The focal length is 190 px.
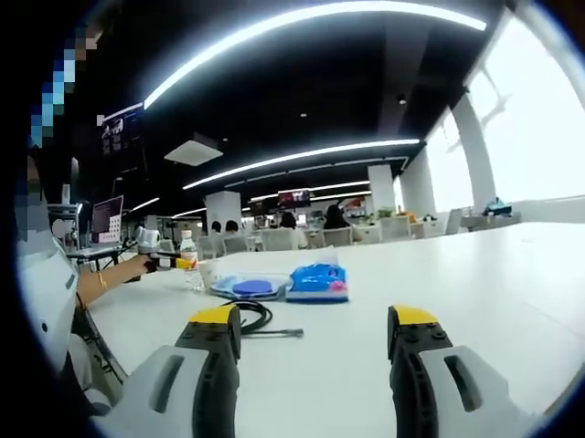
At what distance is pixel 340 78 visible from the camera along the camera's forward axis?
207.9cm

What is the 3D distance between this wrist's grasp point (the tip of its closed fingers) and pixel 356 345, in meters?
0.139

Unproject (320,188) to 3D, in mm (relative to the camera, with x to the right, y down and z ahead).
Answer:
(261, -914, 5109)

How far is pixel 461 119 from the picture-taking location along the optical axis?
2068mm

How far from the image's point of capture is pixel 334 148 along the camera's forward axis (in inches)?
163.88

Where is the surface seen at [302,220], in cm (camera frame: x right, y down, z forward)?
(-17.2, -5.1, 399.0)

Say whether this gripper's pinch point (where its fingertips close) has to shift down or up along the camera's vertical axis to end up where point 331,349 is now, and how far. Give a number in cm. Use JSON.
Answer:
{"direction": "down", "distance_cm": 10.5}

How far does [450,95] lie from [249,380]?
12.477 ft

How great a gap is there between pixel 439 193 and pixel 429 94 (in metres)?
2.289

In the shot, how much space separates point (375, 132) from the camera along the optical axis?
3678mm

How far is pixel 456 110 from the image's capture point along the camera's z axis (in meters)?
2.123

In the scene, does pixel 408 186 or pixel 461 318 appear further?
pixel 408 186

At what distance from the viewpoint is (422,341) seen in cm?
6.5

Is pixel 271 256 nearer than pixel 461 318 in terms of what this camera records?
No

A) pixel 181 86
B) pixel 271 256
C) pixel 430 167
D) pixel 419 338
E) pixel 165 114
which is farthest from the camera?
pixel 430 167

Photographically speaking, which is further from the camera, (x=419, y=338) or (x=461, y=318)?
(x=461, y=318)

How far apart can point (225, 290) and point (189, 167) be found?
491.9 cm

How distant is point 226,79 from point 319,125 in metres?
1.986

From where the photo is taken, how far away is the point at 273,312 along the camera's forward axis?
13.32 inches

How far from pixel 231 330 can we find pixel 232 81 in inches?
109.21

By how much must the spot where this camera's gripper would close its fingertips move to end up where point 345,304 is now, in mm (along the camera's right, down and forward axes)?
(57, 101, 219)

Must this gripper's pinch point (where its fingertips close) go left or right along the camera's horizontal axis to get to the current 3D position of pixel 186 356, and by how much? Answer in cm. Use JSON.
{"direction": "left", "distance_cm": 6.0}

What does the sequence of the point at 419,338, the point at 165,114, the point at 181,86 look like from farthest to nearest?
the point at 165,114 > the point at 181,86 > the point at 419,338

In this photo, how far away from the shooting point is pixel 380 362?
0.163 metres

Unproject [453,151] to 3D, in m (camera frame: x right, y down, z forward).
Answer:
(2.599, -1.291, 2.654)

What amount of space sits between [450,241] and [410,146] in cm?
439.8

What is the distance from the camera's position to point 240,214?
5194 mm
